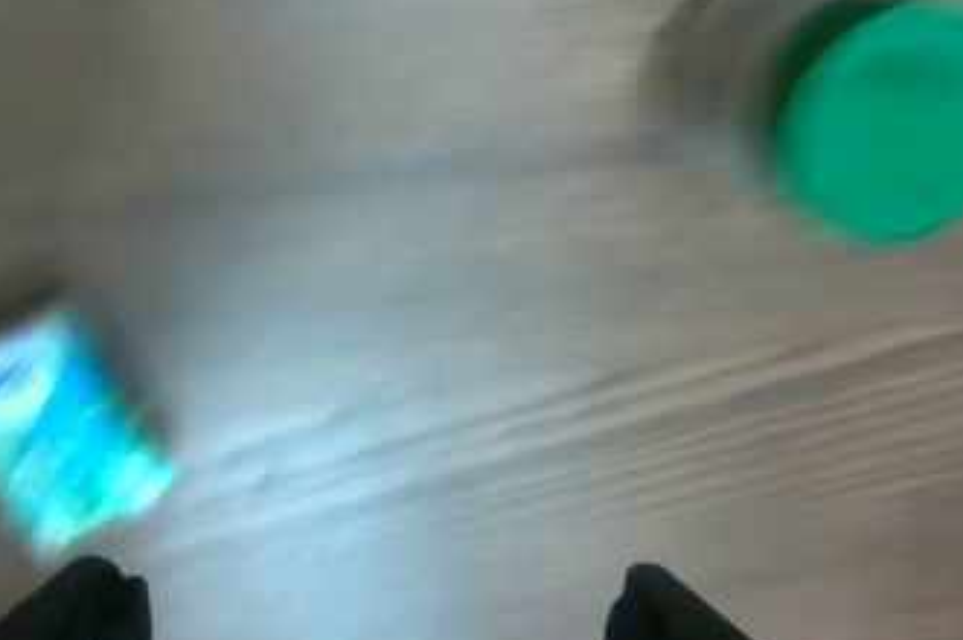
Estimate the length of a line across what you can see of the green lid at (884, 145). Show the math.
Actual size ≈ 6.1 cm
Opposite edges: (838, 229), (962, 5)
Apparent size = √((962 − 838)² + (229 − 5)²) = 256 px
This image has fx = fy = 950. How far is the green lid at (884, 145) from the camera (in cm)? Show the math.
Depth = focal length × actual size / apparent size = 950 × 6.1 / 256 = 22.6 cm
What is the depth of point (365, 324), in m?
0.337
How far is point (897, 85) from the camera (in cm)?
23.4
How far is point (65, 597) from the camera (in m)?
0.083
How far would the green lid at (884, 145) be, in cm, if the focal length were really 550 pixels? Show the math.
Depth = focal length × actual size / apparent size = 550 × 6.1 / 256 = 13.1 cm
